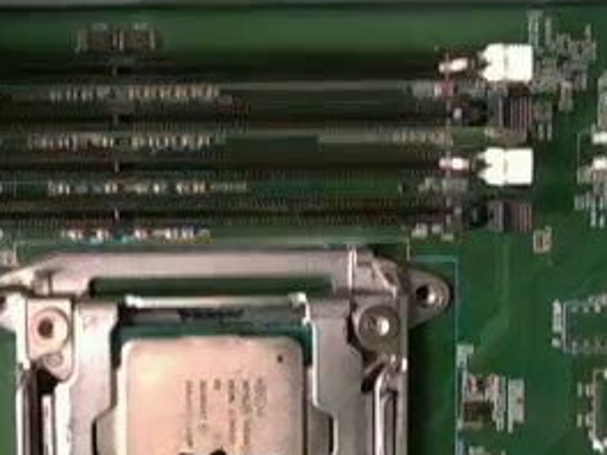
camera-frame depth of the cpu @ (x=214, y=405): 195mm
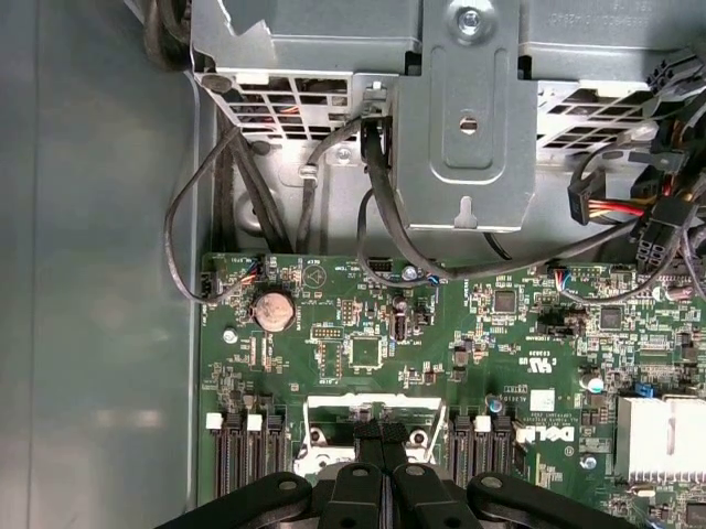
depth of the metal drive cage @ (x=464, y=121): 150mm
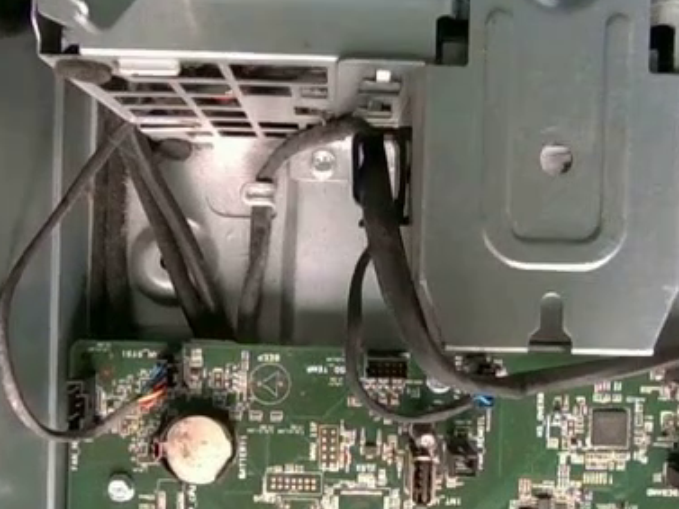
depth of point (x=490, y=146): 131mm
